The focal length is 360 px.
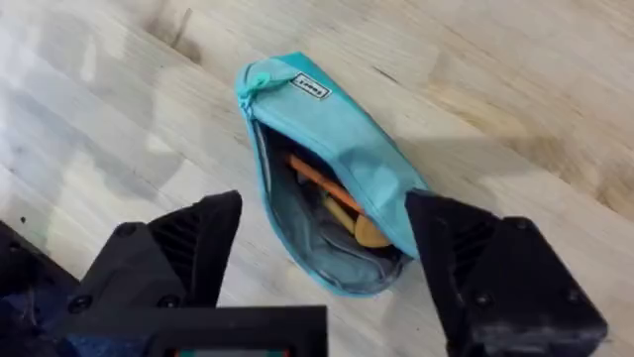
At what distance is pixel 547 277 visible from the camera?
10.0cm

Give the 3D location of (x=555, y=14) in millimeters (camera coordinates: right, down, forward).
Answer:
(207, -140, 320)

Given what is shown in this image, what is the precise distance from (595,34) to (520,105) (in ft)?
0.277

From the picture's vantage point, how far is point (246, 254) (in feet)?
1.263

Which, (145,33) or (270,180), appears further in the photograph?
(145,33)

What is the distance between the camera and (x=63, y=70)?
414 millimetres

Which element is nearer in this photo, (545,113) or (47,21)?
(545,113)

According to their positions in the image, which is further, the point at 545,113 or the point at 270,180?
the point at 545,113

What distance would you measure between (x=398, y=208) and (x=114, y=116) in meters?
0.330

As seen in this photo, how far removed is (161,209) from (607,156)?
0.439 meters

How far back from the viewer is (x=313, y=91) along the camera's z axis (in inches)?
12.21

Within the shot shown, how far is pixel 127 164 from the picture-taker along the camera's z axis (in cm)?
40.5

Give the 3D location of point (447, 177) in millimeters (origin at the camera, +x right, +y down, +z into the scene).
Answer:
(119, 4, 343)

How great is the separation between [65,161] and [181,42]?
197 millimetres

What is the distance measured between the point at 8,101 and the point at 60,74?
3.12 inches

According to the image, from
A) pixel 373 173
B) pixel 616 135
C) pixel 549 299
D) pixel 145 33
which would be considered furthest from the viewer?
pixel 145 33

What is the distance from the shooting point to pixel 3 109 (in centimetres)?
43.2

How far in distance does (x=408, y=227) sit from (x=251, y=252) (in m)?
0.182

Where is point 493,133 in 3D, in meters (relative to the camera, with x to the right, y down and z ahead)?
(0.159, -0.037, 0.334)

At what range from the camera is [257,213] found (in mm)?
380

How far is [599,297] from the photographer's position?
12.78 inches

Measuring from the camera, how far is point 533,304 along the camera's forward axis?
92 millimetres

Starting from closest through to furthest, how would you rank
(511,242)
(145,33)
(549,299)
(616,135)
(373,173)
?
1. (549,299)
2. (511,242)
3. (373,173)
4. (616,135)
5. (145,33)
